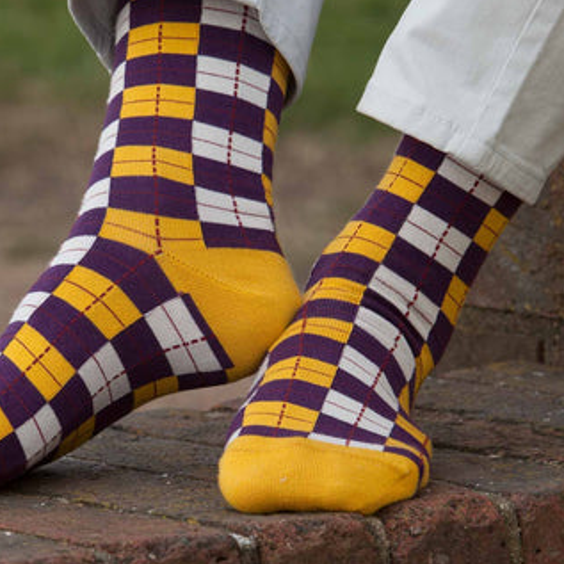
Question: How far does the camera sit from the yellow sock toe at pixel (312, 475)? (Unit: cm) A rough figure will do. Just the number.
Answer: 102

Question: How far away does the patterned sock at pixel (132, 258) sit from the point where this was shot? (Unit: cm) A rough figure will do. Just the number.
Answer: 111

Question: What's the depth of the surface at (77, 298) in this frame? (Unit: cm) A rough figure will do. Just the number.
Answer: 109

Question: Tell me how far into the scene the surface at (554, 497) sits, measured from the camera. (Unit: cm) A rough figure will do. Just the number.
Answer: 106

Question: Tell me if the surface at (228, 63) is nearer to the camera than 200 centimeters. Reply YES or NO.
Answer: YES

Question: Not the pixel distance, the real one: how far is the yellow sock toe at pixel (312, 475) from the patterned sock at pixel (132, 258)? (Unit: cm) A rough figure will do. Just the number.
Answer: 15

